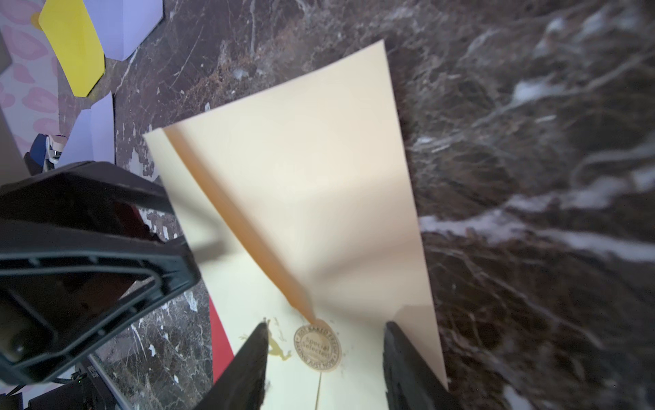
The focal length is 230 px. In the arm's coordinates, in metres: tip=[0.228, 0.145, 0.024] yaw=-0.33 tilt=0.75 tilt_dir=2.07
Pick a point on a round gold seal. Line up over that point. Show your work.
Round gold seal: pixel (317, 345)
Going straight down, the gripper lands at: (326, 336)
Gap right in the picture: about -0.013 m
Gap up in the picture: about -0.013 m
Picture right, in the arm's axes = (cos(yaw), sin(yaw)) = (cos(-0.33), sin(-0.33)) = (0.946, -0.324)
Picture up, in the arm's axes = (-sin(yaw), cos(yaw)) = (0.324, 0.946)
Move = gap right * picture right + gap up * picture up = -0.013 * (0.946, -0.324) + (-0.013) * (0.324, 0.946) = (-0.017, -0.008) m
Goal = tip + move = (0.228, 0.145) + (-0.017, -0.008) = (0.211, 0.137) m
Length of the move = sqrt((-0.017)^2 + (-0.008)^2) = 0.019 m
Lined up before the move (within 0.02 m)? 0.019 < 0.02, so yes
